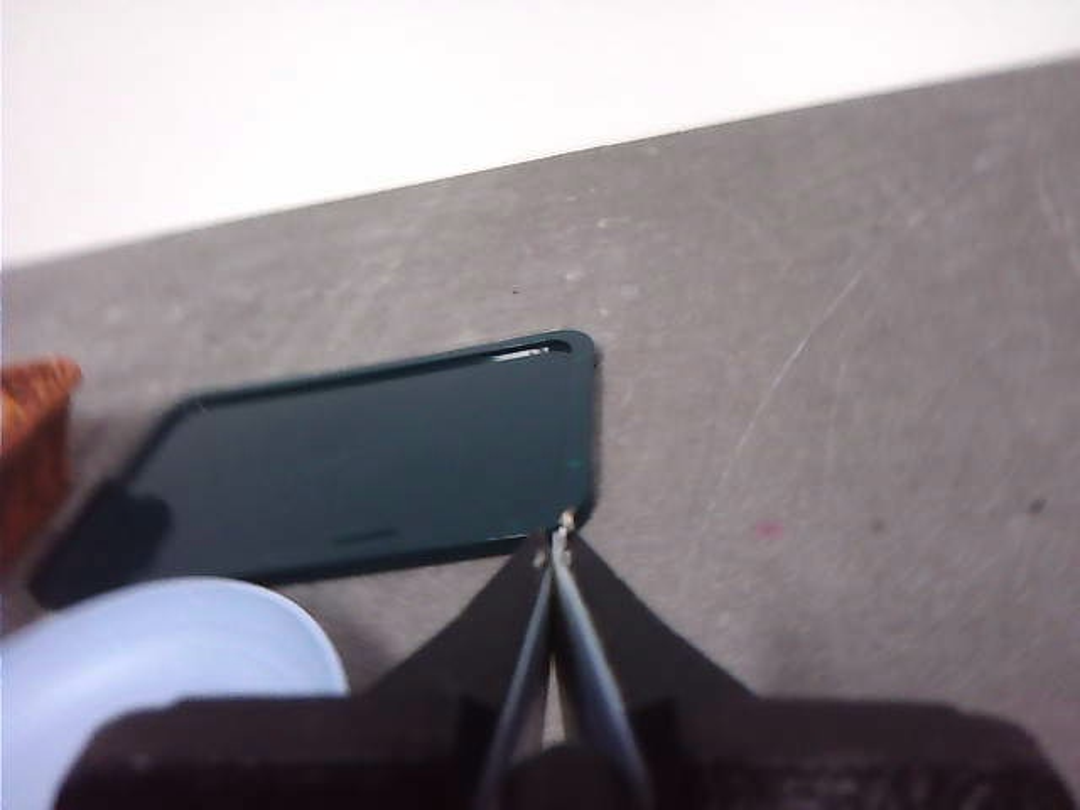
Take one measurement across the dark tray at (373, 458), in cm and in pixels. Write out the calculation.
True size ≈ 27.3 cm
Opposite edges: (67, 525), (597, 430)
Apparent size = √((597 − 67)² + (525 − 430)²) = 538 px
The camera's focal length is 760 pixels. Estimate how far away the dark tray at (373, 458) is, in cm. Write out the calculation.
Depth = focal length × true size ÷ apparent size = 760 × 27.3 ÷ 538 = 38.6 cm
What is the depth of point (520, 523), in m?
0.310
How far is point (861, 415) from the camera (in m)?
0.327
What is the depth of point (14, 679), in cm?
29.2
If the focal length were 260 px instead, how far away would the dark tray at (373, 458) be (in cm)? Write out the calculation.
Depth = focal length × true size ÷ apparent size = 260 × 27.3 ÷ 538 = 13.2 cm
